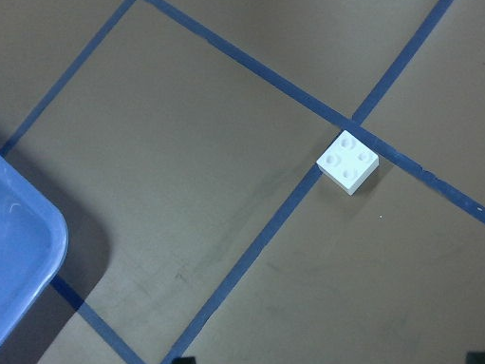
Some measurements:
What's the minimum gripper opening that fits around the block (meters)? Roughly is fine.
Answer:
0.03 m
Quick one: depth of the block (meters)? Roughly is fine.
Answer:
0.31 m
